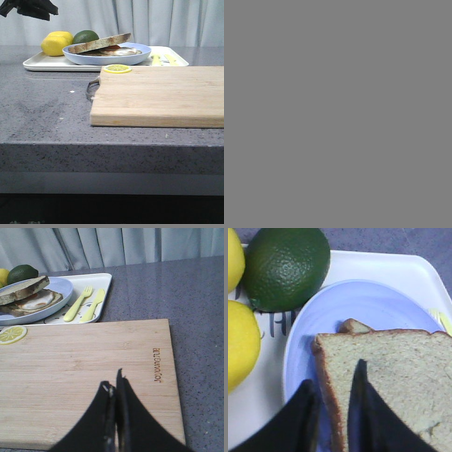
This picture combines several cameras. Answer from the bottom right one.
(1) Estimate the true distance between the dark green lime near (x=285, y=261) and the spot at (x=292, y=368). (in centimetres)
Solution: Just about 8 centimetres.
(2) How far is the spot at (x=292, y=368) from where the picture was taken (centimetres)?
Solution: 24 centimetres.
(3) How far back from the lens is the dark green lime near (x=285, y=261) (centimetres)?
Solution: The depth is 22 centimetres.
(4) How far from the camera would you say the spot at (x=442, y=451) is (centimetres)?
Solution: About 23 centimetres from the camera.
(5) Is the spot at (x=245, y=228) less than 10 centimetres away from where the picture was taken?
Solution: No
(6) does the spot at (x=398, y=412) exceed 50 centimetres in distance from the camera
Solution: No
